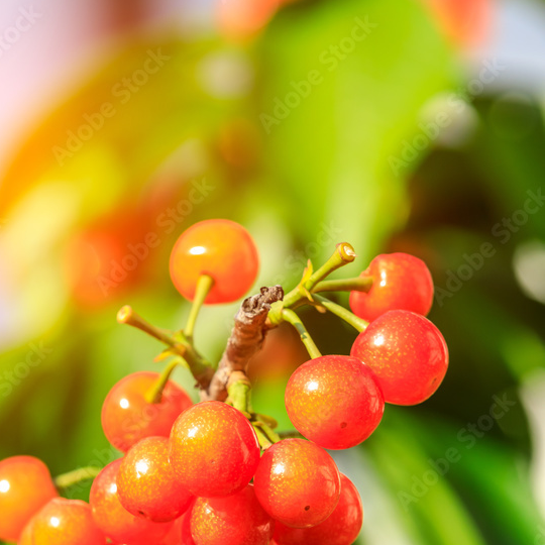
In three-dimensional space, how far apart are the cluster of cherries at pixel <201, 507> and the cherry at pixel <404, 355>, in inches? Roughly is fine.
Answer: 2 inches or so.
In three-dimensional space, how far apart are pixel <300, 396> and the green stem at pixel <172, 343>, in inches? Roughly is fine.
Answer: 1 inch or so.
In three-dimensional space, how far apart are pixel <218, 250> and the branch at pixel <243, 339>, in inches? Roughly is fine.
Answer: 1 inch or so.
